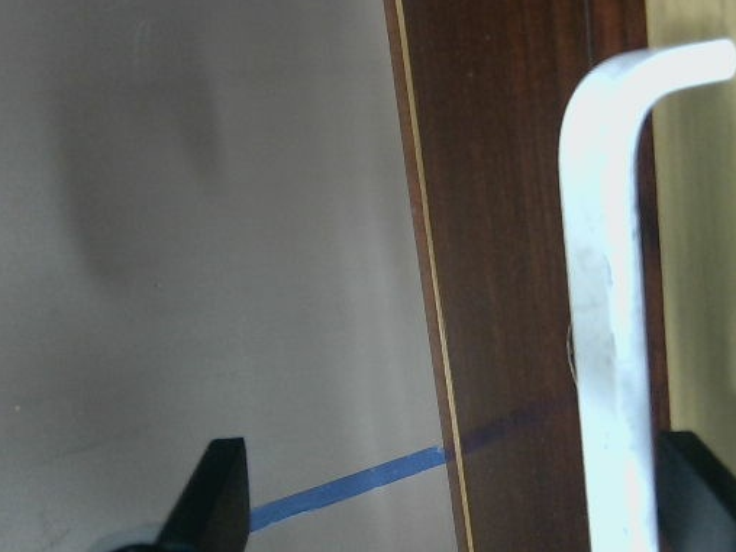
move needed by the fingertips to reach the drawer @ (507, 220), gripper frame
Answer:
2.3 cm to the right / 4.7 cm up / 6.1 cm forward
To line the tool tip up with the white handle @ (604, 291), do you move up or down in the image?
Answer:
Up
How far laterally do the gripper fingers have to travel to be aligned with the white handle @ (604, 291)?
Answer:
2.6 cm to the right
